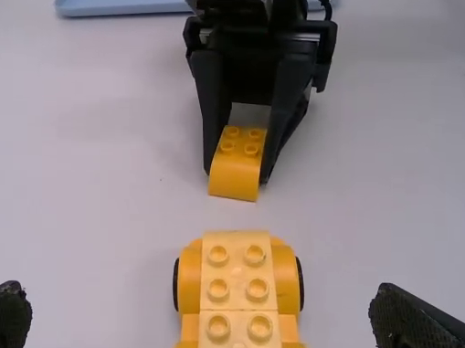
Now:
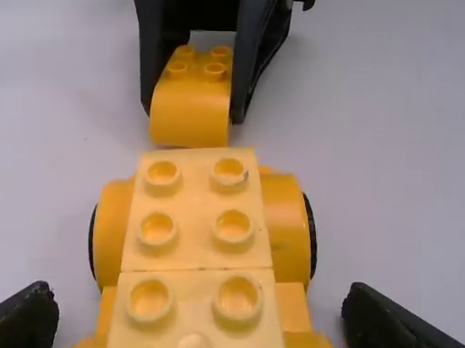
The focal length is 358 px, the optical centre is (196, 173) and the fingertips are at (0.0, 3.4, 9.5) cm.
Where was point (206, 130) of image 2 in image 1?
[244, 188]
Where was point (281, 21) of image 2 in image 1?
[301, 109]
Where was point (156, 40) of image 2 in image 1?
[214, 130]
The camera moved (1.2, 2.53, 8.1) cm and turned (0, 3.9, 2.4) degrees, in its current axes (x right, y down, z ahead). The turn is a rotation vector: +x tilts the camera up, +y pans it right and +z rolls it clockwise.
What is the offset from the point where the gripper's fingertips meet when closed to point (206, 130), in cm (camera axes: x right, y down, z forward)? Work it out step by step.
Match in image 1: (244, 188)
Lens distortion: small
With the camera's turn undone = (244, 188) rotated by (0, -3.9, -2.4) degrees = (220, 186)
Shift in y = 186 - 130 = 56 px
Pixels from centre = 186 - 173 = 13 px
Depth = (focal length * move down - pixels from centre * move ahead) / shift = (358 * 2.53 - 13 * 8.1) / 56 = (905.74 - 105.3) / 56 = 800.44 / 56 = 14.3 cm
Right of the camera = (x - centre x) * depth / focal length = (206 - 196) * 14.3 / 358 = 0.4 cm
Down from the camera = (y - centre y) * depth / focal length = (130 - 173) * 14.3 / 358 = -1.7 cm
Offset = (right, down, depth) - fingertips = (0.4, -1.7, 14.3) - (0.0, 3.4, 9.5) = (0.4, -5.1, 4.8) cm
If I closed now, would that point be between the fingertips? no
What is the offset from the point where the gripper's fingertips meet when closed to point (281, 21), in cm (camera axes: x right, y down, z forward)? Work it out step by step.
Match in image 1: (301, 109)
Lens distortion: small
With the camera's turn undone = (301, 109) rotated by (0, -3.9, -2.4) degrees = (272, 106)
Shift in y = 106 - 21 = 85 px
Pixels from centre = 106 - 173 = -67 px
Depth = (focal length * move down - pixels from centre * move ahead) / shift = (358 * 2.53 - (-67) * 8.1) / 85 = (905.74 - (-542.7)) / 85 = 1448.44 / 85 = 17.0 cm
Right of the camera = (x - centre x) * depth / focal length = (281 - 196) * 17.0 / 358 = 4.0 cm
Down from the camera = (y - centre y) * depth / focal length = (21 - 173) * 17.0 / 358 = -7.2 cm
Offset = (right, down, depth) - fingertips = (4.0, -7.2, 17.0) - (0.0, 3.4, 9.5) = (4.0, -10.6, 7.5) cm
If I closed now, would that point be between the fingertips? no
